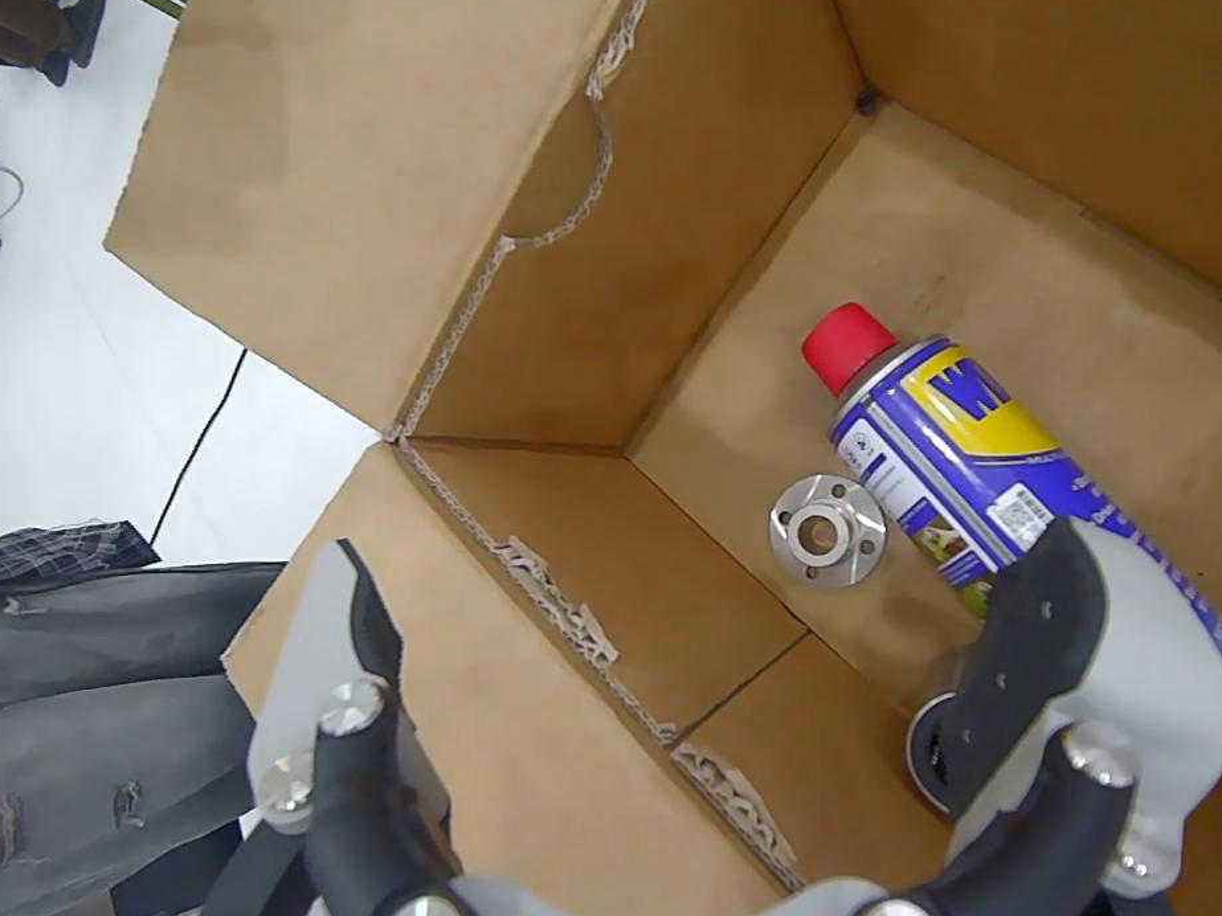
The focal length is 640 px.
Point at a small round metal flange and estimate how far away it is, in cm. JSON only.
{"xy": [824, 528], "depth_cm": 30.7}
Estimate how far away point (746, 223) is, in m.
0.290
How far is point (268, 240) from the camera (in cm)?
21.1
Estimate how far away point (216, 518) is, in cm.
151.3
